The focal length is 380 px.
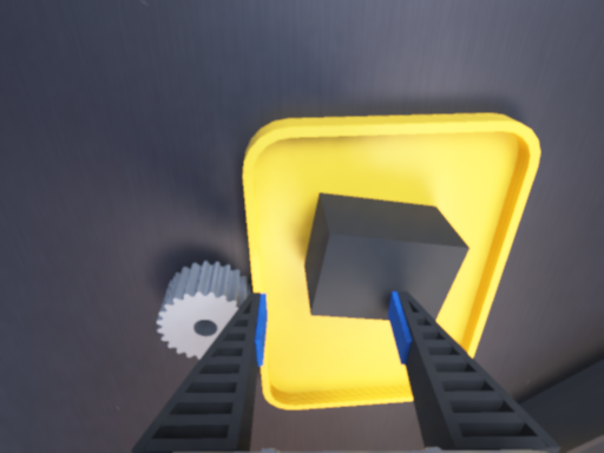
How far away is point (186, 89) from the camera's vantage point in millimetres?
133

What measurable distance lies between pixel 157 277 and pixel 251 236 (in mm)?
54

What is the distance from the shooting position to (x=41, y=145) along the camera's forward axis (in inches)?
5.49

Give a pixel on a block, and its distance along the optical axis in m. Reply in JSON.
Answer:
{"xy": [379, 256], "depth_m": 0.134}

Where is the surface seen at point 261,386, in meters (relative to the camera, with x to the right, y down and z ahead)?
(-0.024, 0.093, 0.220)

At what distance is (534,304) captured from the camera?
0.203 meters

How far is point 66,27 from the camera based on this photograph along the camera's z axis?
0.396 feet

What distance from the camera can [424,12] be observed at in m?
0.126

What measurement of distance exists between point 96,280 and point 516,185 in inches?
7.34

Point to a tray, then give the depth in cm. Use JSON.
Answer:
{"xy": [388, 171], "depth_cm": 15.2}

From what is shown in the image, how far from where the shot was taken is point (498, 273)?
174mm

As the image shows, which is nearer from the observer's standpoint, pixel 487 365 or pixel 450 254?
pixel 450 254

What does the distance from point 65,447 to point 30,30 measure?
239 mm

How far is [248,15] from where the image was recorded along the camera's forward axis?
0.404 feet

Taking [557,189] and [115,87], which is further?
[557,189]

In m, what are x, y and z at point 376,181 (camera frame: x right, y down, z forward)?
(0.030, -0.018, 0.154)

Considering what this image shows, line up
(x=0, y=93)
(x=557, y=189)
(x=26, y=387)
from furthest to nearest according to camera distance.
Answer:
(x=26, y=387) → (x=557, y=189) → (x=0, y=93)

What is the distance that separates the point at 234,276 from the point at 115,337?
0.075m

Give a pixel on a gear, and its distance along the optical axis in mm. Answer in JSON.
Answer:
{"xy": [197, 302], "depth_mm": 157}

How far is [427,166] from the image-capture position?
0.500 feet
